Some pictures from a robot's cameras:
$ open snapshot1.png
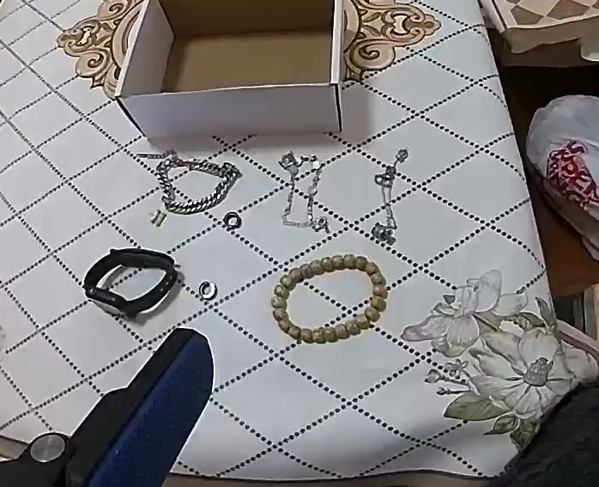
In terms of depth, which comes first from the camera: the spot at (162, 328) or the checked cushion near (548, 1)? Comparing the spot at (162, 328) and the checked cushion near (548, 1), the smaller distance from the camera belongs to the spot at (162, 328).
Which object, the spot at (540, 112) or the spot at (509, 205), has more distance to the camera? Between the spot at (540, 112) and the spot at (509, 205), the greater distance from the camera belongs to the spot at (540, 112).
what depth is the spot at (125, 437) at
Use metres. The distance between the camera and the spot at (125, 437) comes out to 0.083 m.
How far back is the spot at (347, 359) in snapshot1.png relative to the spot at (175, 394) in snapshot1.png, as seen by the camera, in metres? Relative to the spot at (175, 394) in snapshot1.png, the spot at (347, 359) in snapshot1.png is further back by 0.282 m.
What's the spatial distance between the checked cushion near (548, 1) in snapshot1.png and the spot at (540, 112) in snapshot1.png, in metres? Between the checked cushion near (548, 1) in snapshot1.png and the spot at (540, 112) in snapshot1.png, the distance is 0.198 m.
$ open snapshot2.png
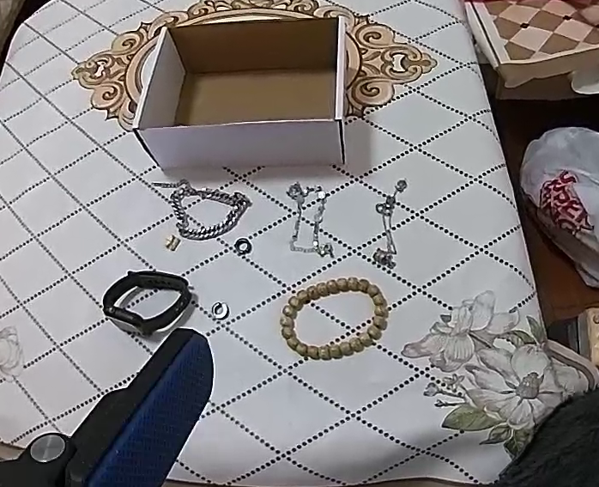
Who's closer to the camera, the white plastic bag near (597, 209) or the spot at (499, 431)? The nearer to the camera, of the white plastic bag near (597, 209) and the spot at (499, 431), is the spot at (499, 431).
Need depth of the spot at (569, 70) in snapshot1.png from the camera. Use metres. The scene depth at the spot at (569, 70) in snapshot1.png is 0.877 m.
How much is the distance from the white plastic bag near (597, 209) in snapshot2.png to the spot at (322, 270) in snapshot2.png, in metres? A straight line from the white plastic bag near (597, 209) in snapshot2.png to the spot at (322, 270) in snapshot2.png would be 0.496 m long.
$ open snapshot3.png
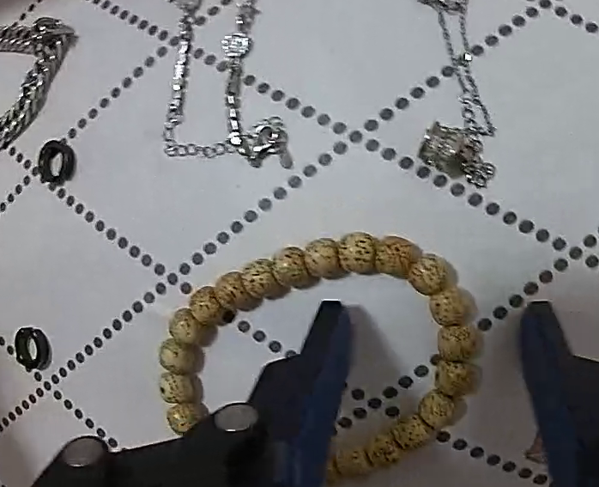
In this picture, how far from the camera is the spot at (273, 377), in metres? The range from the camera to the spot at (273, 377) is 0.101 m.
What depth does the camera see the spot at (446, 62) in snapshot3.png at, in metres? The spot at (446, 62) in snapshot3.png sits 0.128 m from the camera.
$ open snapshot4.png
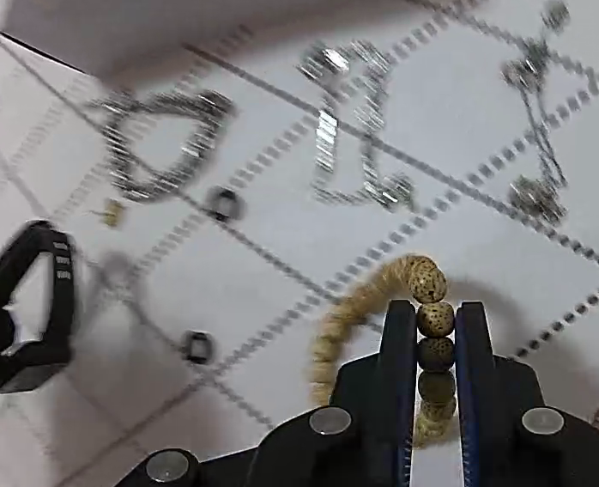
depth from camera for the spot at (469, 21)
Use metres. Judging by eye, the spot at (469, 21) is 0.179 m from the camera.
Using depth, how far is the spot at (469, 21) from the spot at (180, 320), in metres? The straight-line distance between the spot at (469, 21) and the spot at (180, 320) is 0.169 m.
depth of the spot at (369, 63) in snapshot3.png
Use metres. The distance between the lens and the spot at (369, 63) in snapshot3.png is 0.133 m.
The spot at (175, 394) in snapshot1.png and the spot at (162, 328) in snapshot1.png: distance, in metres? The real-world distance between the spot at (175, 394) in snapshot1.png and the spot at (162, 328) in snapshot1.png is approximately 0.323 m.
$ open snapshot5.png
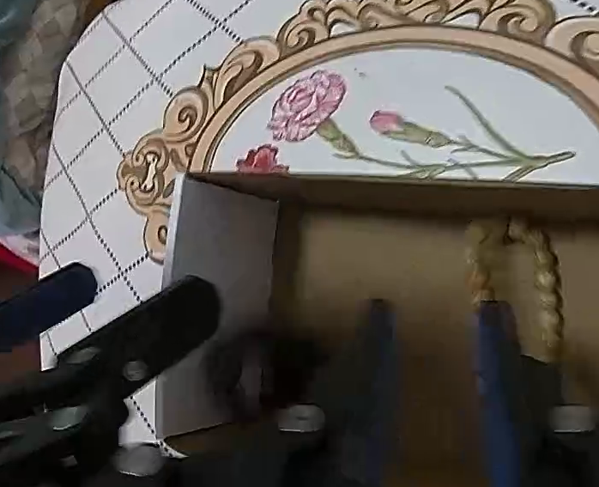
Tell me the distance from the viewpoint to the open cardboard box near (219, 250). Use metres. In this image, the depth of the open cardboard box near (219, 250) is roughly 0.246 m.
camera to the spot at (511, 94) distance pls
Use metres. The range from the camera to the spot at (511, 94) is 0.217 m.
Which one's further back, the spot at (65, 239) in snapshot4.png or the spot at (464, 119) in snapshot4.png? In terms of distance to the camera, between the spot at (65, 239) in snapshot4.png and the spot at (464, 119) in snapshot4.png the larger belongs to the spot at (65, 239) in snapshot4.png.
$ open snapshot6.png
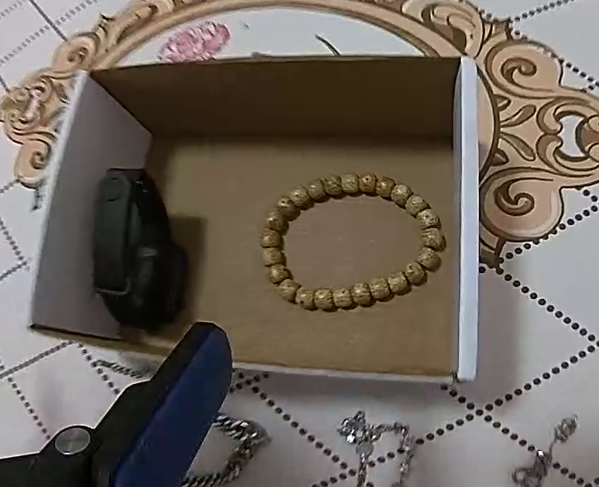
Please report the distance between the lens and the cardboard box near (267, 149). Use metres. The cardboard box near (267, 149) has a depth from the camera of 0.273 m.
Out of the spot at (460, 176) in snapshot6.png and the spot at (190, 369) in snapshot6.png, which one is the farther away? Between the spot at (460, 176) in snapshot6.png and the spot at (190, 369) in snapshot6.png, the more distant from the lens is the spot at (460, 176) in snapshot6.png.
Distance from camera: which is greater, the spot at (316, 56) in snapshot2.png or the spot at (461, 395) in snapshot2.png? Of the spot at (316, 56) in snapshot2.png and the spot at (461, 395) in snapshot2.png, the more distant from the viewpoint is the spot at (316, 56) in snapshot2.png.
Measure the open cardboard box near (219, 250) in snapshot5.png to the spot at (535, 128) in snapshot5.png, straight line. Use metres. The estimated distance from the spot at (535, 128) in snapshot5.png to the open cardboard box near (219, 250) in snapshot5.png is 0.154 m.
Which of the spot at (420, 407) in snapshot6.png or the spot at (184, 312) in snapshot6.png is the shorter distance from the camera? Of the spot at (420, 407) in snapshot6.png and the spot at (184, 312) in snapshot6.png, nearest the camera position is the spot at (420, 407) in snapshot6.png.
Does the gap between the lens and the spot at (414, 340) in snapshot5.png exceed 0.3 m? no
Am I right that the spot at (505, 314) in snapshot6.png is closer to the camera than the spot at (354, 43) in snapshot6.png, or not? yes
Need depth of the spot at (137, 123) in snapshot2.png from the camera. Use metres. Judging by eye, the spot at (137, 123) in snapshot2.png is 0.440 m from the camera.
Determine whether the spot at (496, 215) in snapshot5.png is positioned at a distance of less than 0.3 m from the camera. yes
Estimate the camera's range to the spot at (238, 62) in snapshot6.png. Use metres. The scene depth at the spot at (238, 62) in snapshot6.png is 0.212 m.
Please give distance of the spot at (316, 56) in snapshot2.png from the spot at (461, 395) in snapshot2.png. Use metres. The segment joining the spot at (316, 56) in snapshot2.png and the spot at (461, 395) in snapshot2.png has a length of 0.347 m.
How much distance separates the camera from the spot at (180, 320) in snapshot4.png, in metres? The distance between the camera and the spot at (180, 320) in snapshot4.png comes out to 0.224 m.
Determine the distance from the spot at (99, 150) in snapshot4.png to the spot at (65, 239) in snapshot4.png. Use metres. The vector from the spot at (99, 150) in snapshot4.png to the spot at (65, 239) in snapshot4.png has a length of 0.063 m.
